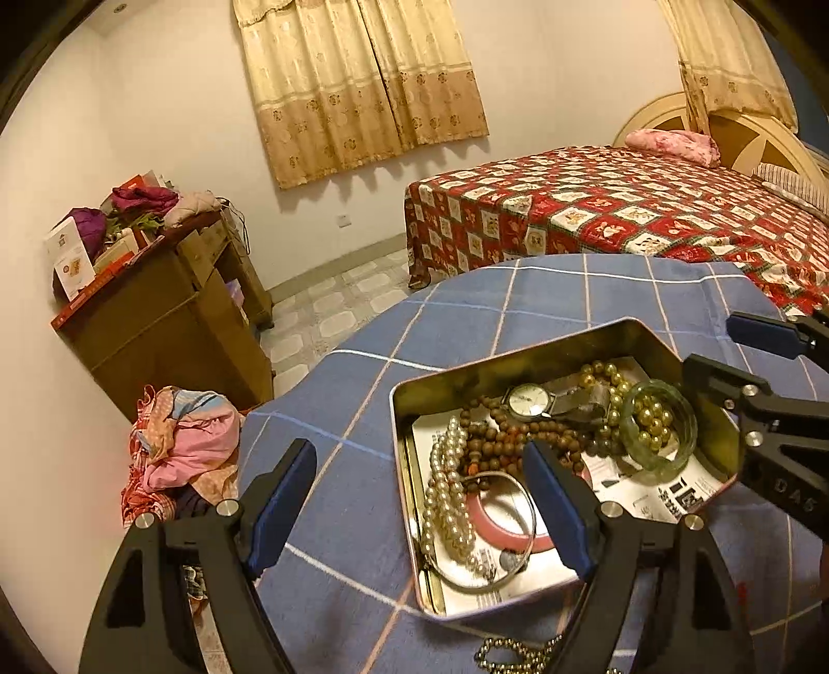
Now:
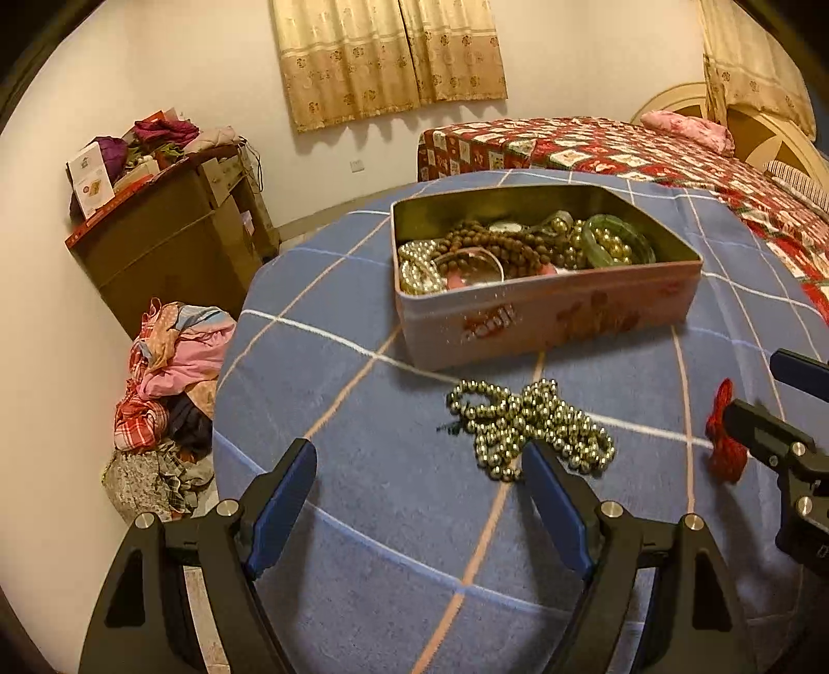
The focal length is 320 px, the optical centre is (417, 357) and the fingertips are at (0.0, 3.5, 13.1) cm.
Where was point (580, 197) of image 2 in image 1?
[612, 337]
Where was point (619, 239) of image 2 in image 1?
[659, 404]
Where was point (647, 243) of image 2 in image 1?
[690, 408]
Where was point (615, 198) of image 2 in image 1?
[651, 337]
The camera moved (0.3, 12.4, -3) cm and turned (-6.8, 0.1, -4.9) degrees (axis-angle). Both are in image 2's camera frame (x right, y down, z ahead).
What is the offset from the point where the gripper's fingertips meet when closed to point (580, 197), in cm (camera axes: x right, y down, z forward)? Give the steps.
In image 1: (612, 337)
Lens distortion: too large to triangulate
Depth by eye ≈ 24.8 cm
Right of the camera ≈ 15.4 cm
Down from the camera ≈ -15.2 cm
Offset = (right, down, depth) - fingertips = (15.4, -15.2, 24.8) - (0.0, 3.5, 13.1) = (15.4, -18.7, 11.7) cm
If I closed now, would that point be between the fingertips? no
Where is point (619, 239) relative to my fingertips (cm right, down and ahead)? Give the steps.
In image 1: (659, 404)
Lens distortion: too large to triangulate
Depth by eye ≈ 21.0 cm
Right of the camera ≈ 16.5 cm
Down from the camera ≈ -9.7 cm
Offset = (right, down, depth) - fingertips = (16.5, -9.7, 21.0) - (0.0, 3.5, 13.1) = (16.5, -13.2, 7.9) cm
If I closed now, would that point be between the fingertips? no
